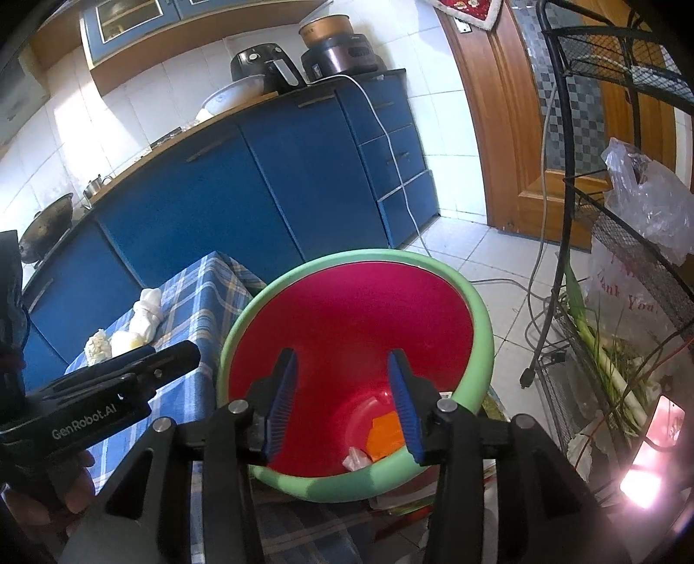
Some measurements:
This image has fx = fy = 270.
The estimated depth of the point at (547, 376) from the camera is 50.5 centimeters.
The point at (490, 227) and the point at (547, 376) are 79.9 centimeters apart.
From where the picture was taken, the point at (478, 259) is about 98.3 centimeters away.
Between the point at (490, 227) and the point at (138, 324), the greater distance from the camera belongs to the point at (490, 227).
